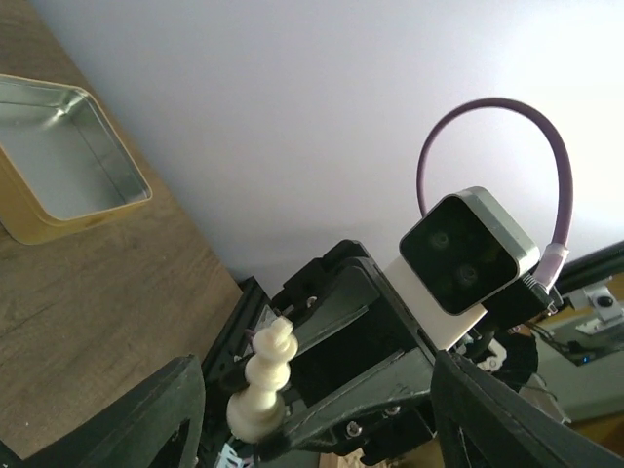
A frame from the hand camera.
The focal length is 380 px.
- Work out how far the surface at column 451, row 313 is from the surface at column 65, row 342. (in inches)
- 16.2 inches
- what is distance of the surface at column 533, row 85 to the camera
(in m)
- 0.608 metres from the camera.
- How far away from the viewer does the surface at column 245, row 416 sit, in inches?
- Depth: 4.8 inches.
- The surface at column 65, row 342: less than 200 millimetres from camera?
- Nope
